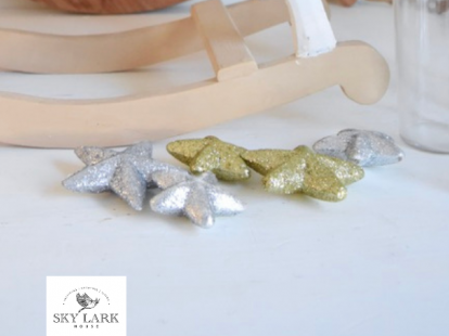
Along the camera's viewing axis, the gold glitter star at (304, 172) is 87.5 centimeters out.
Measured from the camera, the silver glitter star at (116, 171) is 87.7 centimeters away.
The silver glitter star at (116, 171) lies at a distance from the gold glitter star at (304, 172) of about 11.2 centimeters.
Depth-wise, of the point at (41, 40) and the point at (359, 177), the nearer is the point at (359, 177).
